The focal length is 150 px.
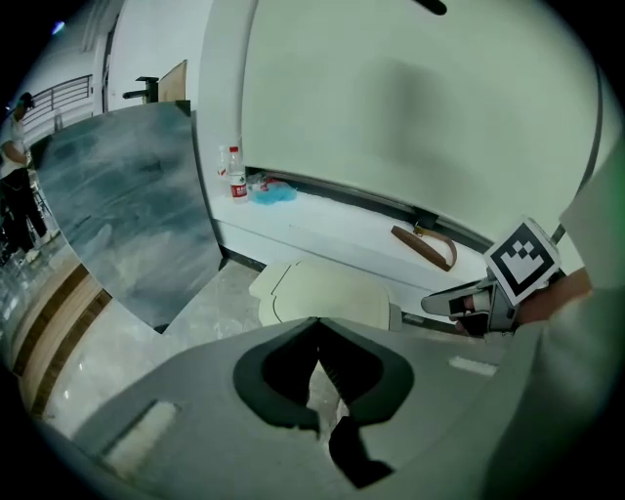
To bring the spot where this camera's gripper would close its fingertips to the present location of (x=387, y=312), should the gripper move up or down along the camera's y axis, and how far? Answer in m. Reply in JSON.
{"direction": "down", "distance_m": 0.082}

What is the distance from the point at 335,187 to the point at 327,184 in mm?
43

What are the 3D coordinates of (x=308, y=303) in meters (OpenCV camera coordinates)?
(-0.009, 0.106, 0.267)

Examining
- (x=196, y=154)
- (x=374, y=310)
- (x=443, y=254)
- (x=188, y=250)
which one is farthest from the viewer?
(x=188, y=250)

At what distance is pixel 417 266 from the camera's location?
42.1 centimetres

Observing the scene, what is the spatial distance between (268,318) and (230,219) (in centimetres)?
52.0

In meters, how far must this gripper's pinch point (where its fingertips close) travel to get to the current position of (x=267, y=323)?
0.176

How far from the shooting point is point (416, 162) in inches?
16.23

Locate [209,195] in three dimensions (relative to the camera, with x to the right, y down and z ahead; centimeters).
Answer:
(-46.1, -22.9, 55.8)

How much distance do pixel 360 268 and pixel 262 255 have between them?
44.8 centimetres

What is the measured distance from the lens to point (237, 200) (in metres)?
0.551

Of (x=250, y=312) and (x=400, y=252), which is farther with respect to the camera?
(x=250, y=312)

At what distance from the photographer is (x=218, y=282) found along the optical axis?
27.56 inches

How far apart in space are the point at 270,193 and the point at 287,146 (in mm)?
212

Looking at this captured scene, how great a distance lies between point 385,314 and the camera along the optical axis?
263 mm

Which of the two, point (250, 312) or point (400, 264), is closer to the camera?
point (400, 264)

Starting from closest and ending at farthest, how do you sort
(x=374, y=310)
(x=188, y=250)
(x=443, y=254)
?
(x=374, y=310), (x=443, y=254), (x=188, y=250)

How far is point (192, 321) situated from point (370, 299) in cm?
74.7

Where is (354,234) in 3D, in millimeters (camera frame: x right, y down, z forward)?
(141, -42, 495)

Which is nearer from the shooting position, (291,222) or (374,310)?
(374,310)

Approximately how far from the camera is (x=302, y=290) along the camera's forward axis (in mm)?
287

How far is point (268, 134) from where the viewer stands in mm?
515

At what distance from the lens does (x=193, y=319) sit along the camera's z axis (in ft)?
1.733

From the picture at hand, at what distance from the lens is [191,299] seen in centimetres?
59.7

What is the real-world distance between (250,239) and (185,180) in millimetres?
364

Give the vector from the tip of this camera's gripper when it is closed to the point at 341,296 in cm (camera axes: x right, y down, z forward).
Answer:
(4.9, 4.7, 17.6)

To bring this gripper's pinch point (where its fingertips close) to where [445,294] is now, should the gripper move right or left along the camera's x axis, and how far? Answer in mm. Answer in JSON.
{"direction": "right", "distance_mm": 172}
